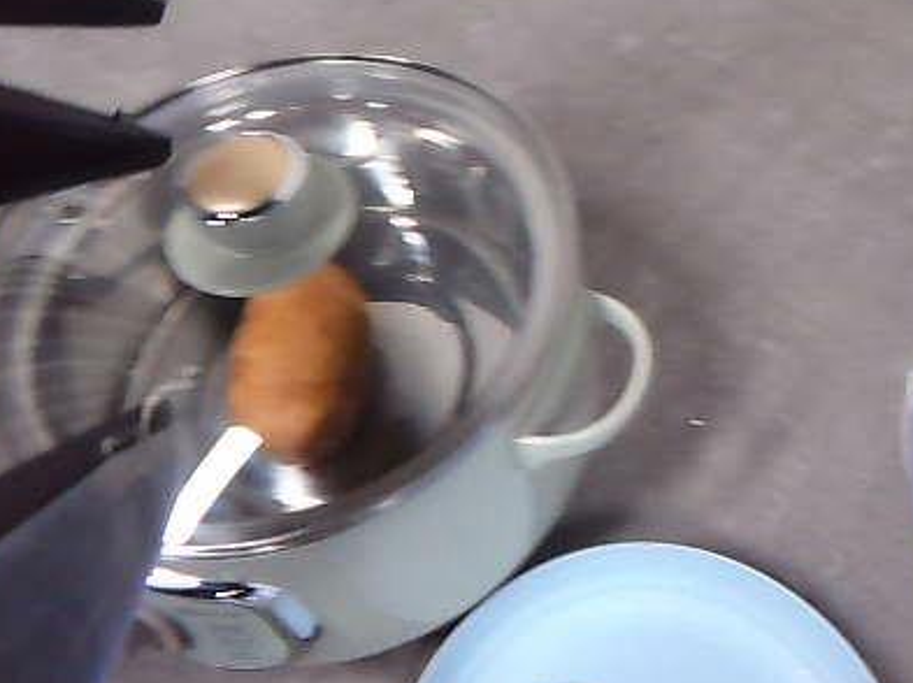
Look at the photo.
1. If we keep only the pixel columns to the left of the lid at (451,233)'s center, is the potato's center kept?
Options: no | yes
yes
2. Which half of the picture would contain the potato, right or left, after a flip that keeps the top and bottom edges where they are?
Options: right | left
right
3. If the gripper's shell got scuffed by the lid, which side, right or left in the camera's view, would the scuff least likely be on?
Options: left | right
right
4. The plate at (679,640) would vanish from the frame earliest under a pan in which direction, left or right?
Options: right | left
left
